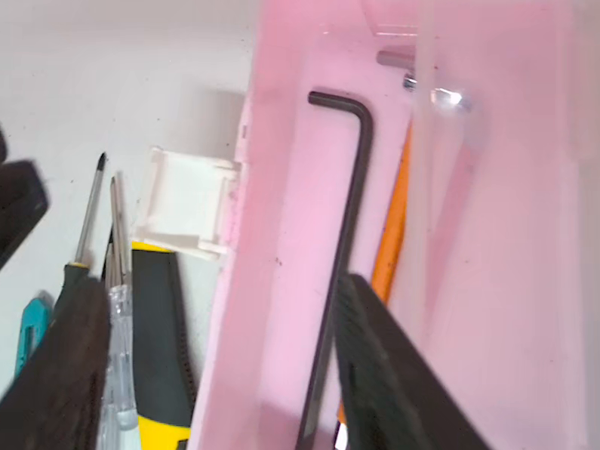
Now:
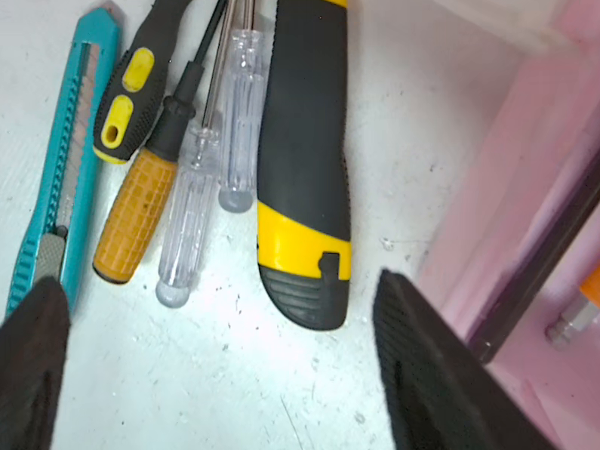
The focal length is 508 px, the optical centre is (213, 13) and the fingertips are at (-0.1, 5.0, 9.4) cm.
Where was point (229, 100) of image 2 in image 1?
[113, 341]
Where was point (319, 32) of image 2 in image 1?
[156, 274]
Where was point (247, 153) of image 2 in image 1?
[128, 379]
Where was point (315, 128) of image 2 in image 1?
[163, 347]
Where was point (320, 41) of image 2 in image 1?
[157, 280]
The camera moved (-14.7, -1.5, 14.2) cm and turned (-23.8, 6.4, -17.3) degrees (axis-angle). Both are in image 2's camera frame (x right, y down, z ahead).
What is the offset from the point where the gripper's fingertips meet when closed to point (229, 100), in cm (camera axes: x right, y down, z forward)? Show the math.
Same point in image 1: (113, 341)
Lens distortion: small
With the camera's turn undone = (113, 341) rotated by (23.8, -6.4, 17.3) degrees = (17, 57)
Disparity in x = 17 - 229 = -212 px
Pixels from centre = 17 - 213 = -196 px
Depth = (focal length * move right - pixels from centre * move ahead) / disparity = (508 * (-14.7) - (-196) * 14.2) / (-212) = (-7467.6 - (-2783.2)) / (-212) = -4684.4 / (-212) = 22.1 cm
Right of the camera ~ 0.7 cm
Down from the camera ~ 3.5 cm
Offset = (right, down, depth) - fingertips = (0.7, 3.5, 22.1) - (-0.1, 5.0, 9.4) = (0.8, -1.5, 12.7) cm
Would the fingertips close on that exact spot? no
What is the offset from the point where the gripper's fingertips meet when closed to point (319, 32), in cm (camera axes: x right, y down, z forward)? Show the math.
Same point in image 1: (156, 274)
Lens distortion: small
With the camera's turn undone = (156, 274) rotated by (23.8, -6.4, 17.3) degrees = (67, 15)
Disparity in x = 67 - 319 = -252 px
Pixels from centre = 67 - 213 = -146 px
Depth = (focal length * move right - pixels from centre * move ahead) / disparity = (508 * (-14.7) - (-146) * 14.2) / (-252) = (-7467.6 - (-2073.2)) / (-252) = -5394.4 / (-252) = 21.4 cm
Right of the camera = (x - centre x) * depth / focal length = (319 - 213) * 21.4 / 508 = 4.5 cm
Down from the camera = (y - centre y) * depth / focal length = (32 - 13) * 21.4 / 508 = 0.8 cm
Offset = (right, down, depth) - fingertips = (4.5, 0.8, 21.4) - (-0.1, 5.0, 9.4) = (4.6, -4.2, 12.0) cm
Would the fingertips close on that exact spot? no
